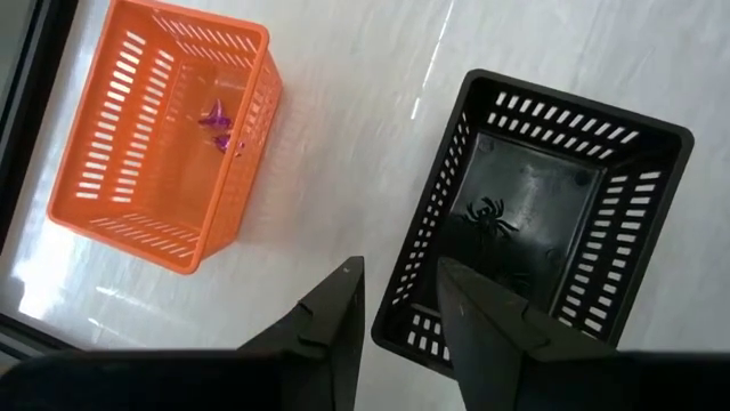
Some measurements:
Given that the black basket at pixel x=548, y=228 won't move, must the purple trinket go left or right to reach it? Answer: right
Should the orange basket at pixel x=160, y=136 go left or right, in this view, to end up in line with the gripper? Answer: right
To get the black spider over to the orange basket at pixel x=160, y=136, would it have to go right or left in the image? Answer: left
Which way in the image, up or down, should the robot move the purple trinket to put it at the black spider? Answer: down
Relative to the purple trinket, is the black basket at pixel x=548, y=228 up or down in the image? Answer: down
